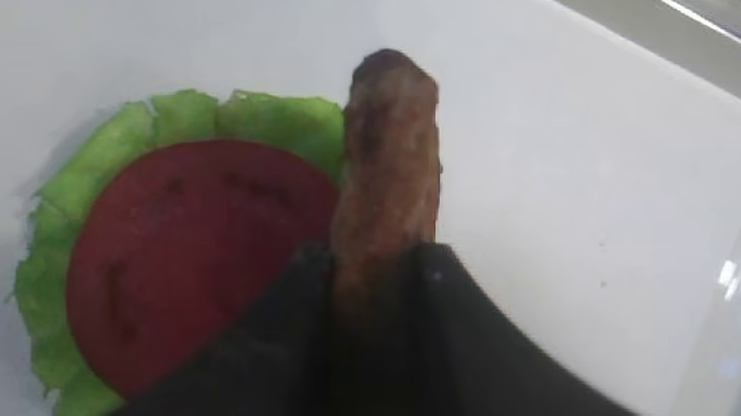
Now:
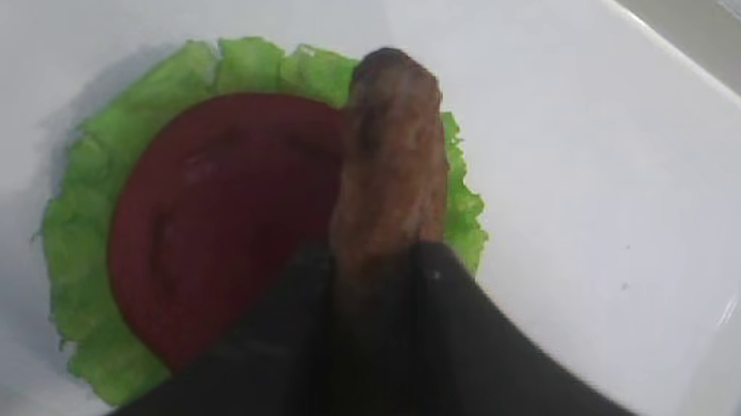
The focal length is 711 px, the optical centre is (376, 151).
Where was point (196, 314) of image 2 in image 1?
[156, 355]
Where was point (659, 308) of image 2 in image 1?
[640, 305]
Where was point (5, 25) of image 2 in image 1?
out of view
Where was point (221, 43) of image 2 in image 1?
[155, 100]
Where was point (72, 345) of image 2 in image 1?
[57, 392]
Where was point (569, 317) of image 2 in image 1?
[544, 322]
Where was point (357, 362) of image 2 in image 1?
moved
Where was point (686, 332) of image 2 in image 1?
[671, 326]
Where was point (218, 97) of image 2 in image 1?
[157, 151]
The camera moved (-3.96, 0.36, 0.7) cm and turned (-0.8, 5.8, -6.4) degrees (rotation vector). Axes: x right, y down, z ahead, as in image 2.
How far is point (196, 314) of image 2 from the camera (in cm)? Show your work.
Match in image 1: (156, 355)
Lens distortion: small
With the camera's turn undone = (156, 355) rotated by (0.8, -5.8, 6.4) degrees = (53, 321)
Parallax in x = 53 - 196 = -143 px
Pixels from centre = 53 - 376 = -323 px
Depth = (focal length × move right - pixels from centre × move ahead) / parallax = (711 × (-3.96) - (-323) × 0.7) / (-143) = (-2815.56 - (-226.1)) / (-143) = -2589.46 / (-143) = 18.1 cm
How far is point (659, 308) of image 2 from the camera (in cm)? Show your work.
Match in image 1: (640, 305)
Lens distortion: small
With the camera's turn undone = (640, 305) rotated by (0.8, -5.8, 6.4) degrees = (543, 314)
Parallax in x = 543 - 659 = -116 px
Pixels from centre = 543 - 376 = 167 px
Depth = (focal length × move right - pixels from centre × move ahead) / parallax = (711 × (-3.96) - 167 × 0.7) / (-116) = (-2815.56 - 116.9) / (-116) = -2932.46 / (-116) = 25.3 cm
